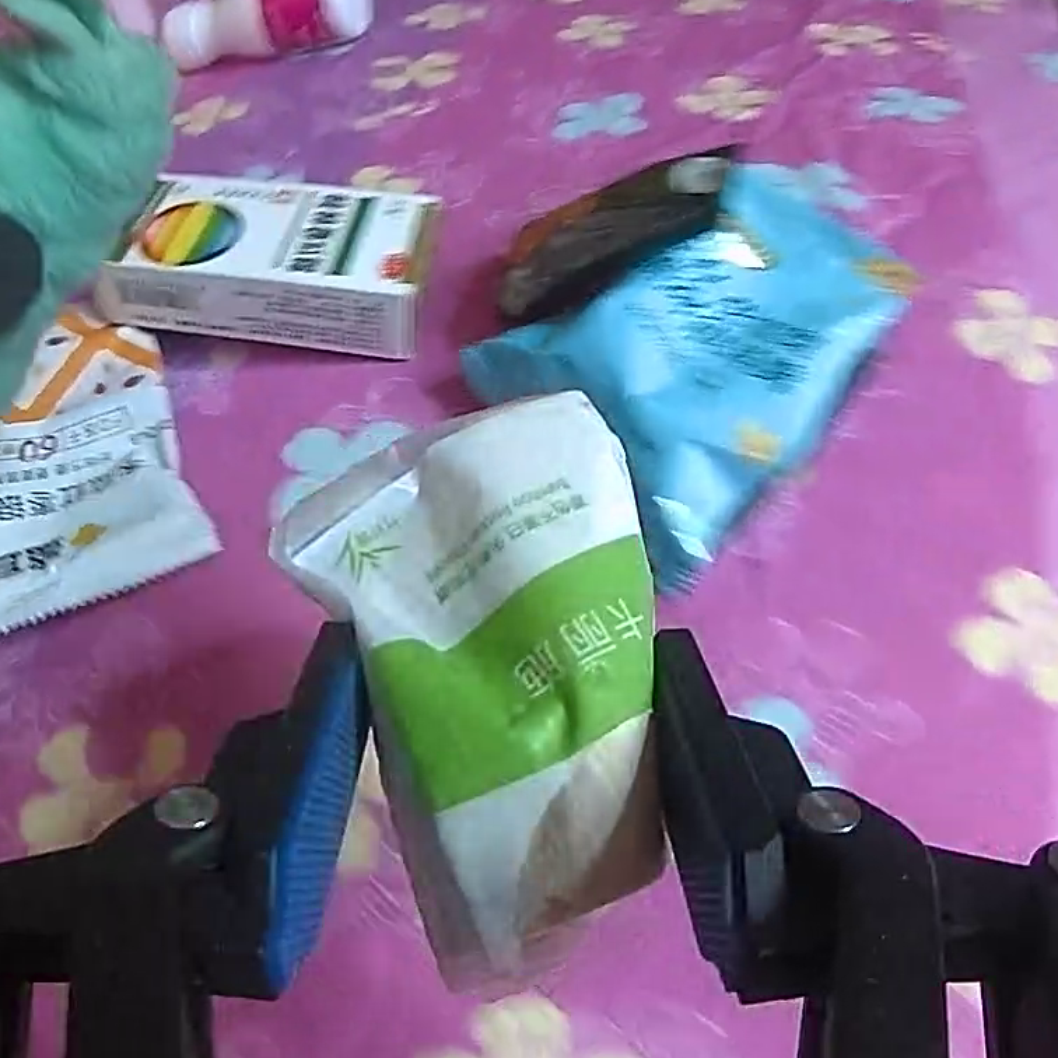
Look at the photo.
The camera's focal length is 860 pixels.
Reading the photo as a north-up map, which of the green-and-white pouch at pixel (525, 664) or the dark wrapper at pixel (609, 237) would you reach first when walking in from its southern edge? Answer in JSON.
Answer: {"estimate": "the green-and-white pouch"}
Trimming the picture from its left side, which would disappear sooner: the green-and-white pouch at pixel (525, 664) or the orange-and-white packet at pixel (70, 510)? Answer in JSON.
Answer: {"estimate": "the orange-and-white packet"}
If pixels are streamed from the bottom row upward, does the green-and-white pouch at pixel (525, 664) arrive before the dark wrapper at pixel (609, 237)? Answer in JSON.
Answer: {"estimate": "yes"}
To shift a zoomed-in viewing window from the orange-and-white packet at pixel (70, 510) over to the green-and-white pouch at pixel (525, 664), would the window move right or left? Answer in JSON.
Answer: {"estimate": "right"}
